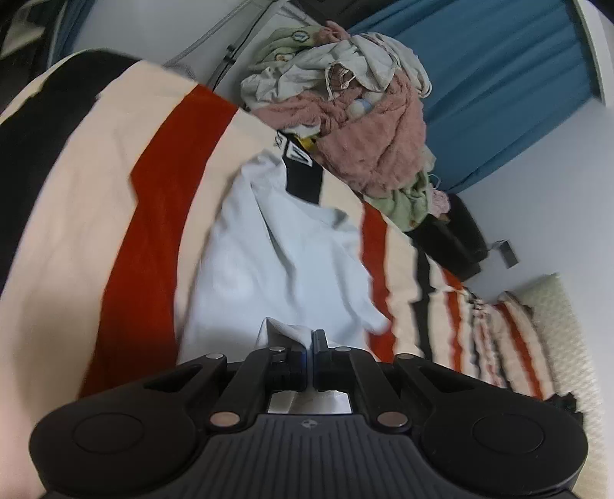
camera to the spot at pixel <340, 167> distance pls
38.6 in.
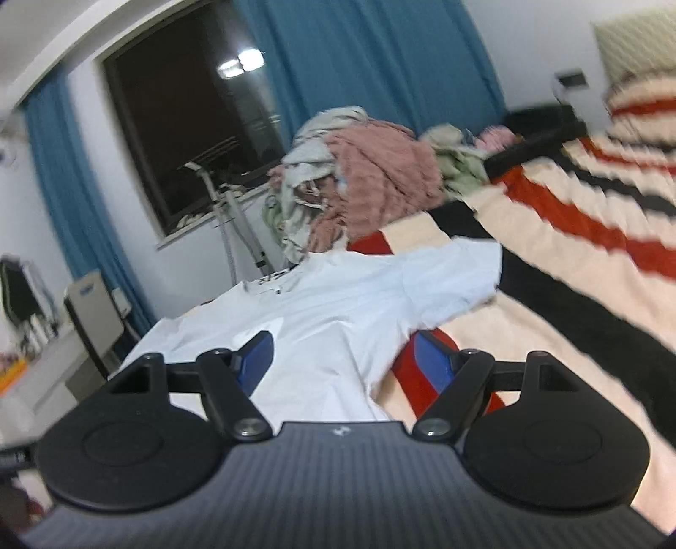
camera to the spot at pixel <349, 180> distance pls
46.3 in.
